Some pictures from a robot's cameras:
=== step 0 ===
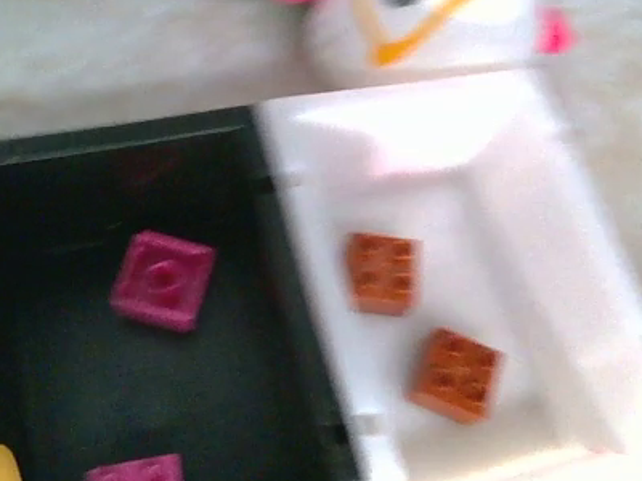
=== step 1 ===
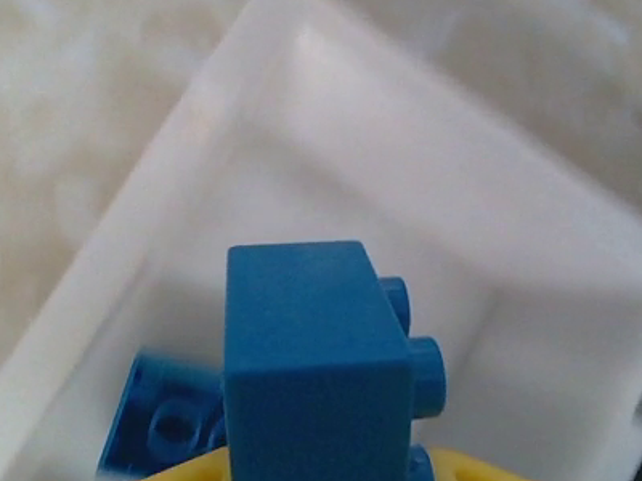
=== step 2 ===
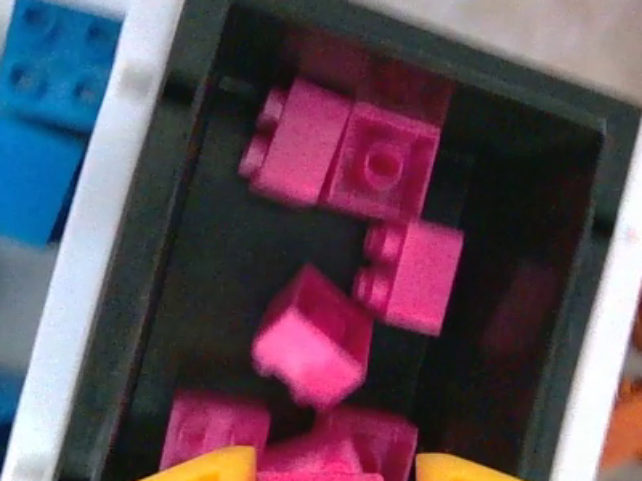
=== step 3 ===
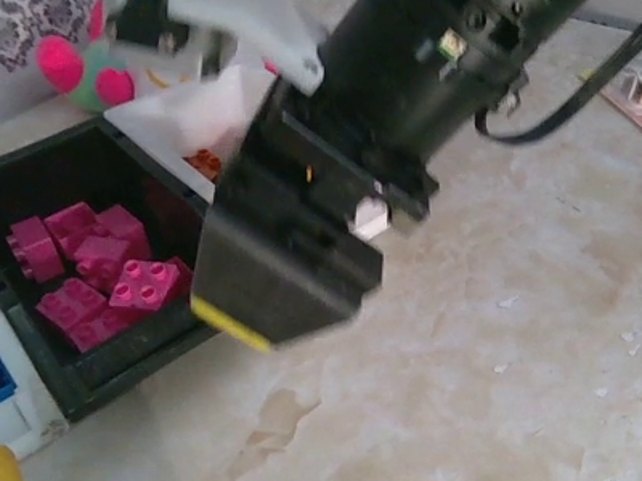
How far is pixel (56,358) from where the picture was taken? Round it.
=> Looks like 32 centimeters.
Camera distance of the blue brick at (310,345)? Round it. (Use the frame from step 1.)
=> It's roughly 6 centimeters from the lens.
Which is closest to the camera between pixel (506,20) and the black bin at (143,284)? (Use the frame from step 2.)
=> Looks like the black bin at (143,284).
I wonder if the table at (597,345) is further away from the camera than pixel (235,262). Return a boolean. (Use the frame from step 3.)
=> true
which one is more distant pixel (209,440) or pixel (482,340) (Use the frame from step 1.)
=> The farther one is pixel (482,340).
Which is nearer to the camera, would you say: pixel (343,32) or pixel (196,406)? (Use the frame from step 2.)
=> Should be pixel (343,32).
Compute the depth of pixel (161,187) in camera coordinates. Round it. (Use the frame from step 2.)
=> That's 14 centimeters.
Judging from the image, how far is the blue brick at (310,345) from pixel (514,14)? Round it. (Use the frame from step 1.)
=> 19 centimeters
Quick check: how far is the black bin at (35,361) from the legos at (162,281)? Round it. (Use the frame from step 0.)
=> 6 centimeters
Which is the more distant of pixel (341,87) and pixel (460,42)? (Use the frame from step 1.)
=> It's pixel (460,42).
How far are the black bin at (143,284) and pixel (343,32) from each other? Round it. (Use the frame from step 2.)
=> Roughly 7 centimeters.
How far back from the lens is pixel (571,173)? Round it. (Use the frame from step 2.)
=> Its depth is about 17 centimeters.
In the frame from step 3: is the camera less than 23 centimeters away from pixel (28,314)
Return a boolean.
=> false
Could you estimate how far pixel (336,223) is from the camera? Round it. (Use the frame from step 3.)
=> The depth is 20 centimeters.
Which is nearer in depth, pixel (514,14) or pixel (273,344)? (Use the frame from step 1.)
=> It's pixel (273,344).
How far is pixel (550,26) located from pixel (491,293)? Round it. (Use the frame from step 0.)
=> It comes to 15 centimeters.
